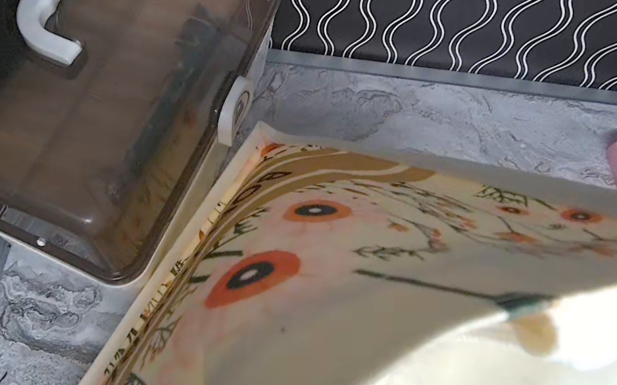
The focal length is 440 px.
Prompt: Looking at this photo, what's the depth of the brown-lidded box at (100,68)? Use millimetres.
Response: 276 mm from the camera.

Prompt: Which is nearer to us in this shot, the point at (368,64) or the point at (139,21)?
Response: The point at (139,21) is nearer.

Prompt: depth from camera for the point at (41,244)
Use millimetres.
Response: About 270 mm from the camera.

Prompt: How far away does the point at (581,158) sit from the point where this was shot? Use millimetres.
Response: 584 mm, roughly.

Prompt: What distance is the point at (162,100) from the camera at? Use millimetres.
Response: About 279 mm from the camera.

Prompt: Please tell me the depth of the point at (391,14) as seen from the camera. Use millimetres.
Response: The depth is 555 mm.

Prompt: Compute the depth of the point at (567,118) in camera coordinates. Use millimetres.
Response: I'd say 604 mm.

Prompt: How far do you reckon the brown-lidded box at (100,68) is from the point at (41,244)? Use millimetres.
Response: It's about 119 mm.

